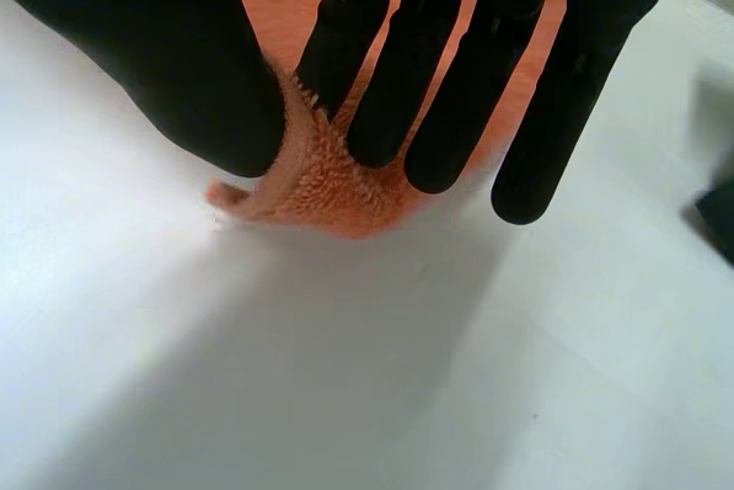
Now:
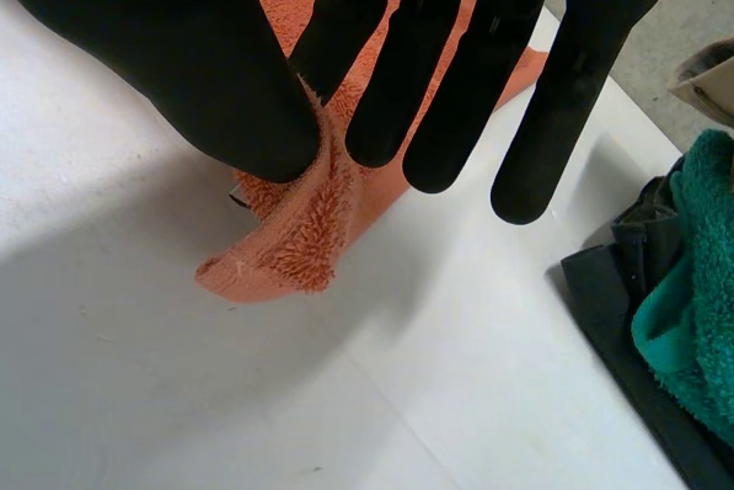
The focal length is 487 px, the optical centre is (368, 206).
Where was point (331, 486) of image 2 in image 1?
[545, 420]
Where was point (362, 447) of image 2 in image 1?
[559, 388]
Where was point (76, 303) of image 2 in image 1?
[328, 311]
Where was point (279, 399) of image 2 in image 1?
[487, 359]
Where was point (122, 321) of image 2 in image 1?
[361, 319]
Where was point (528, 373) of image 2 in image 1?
[685, 309]
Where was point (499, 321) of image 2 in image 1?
[648, 268]
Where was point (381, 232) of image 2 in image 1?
hidden
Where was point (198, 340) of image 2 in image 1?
[416, 324]
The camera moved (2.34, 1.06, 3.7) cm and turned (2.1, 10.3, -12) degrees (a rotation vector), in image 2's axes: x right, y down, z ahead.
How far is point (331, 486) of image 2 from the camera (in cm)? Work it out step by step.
Match in image 1: (545, 420)
Lens distortion: small
Without the rotation = (545, 420) rotated by (-2.1, -10.3, 12) degrees = (406, 455)
Parallax in x = 406 - 331 = 75 px
Pixels from centre = 406 - 368 = 38 px
Depth = (focal length × move right - pixels from centre × move ahead) / parallax = (487 × 2.34 - 38 × 3.7) / 75 = (1139.58 - 140.6) / 75 = 998.98 / 75 = 13.3 cm
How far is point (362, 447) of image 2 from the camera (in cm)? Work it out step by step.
Match in image 1: (559, 388)
Lens distortion: small
Without the rotation = (559, 388) rotated by (-2.1, -10.3, 12) degrees = (425, 426)
Parallax in x = 425 - 362 = 63 px
Pixels from centre = 425 - 368 = 57 px
Depth = (focal length × move right - pixels from centre × move ahead) / parallax = (487 × 2.34 - 57 × 3.7) / 63 = (1139.58 - 210.9) / 63 = 928.68 / 63 = 14.7 cm
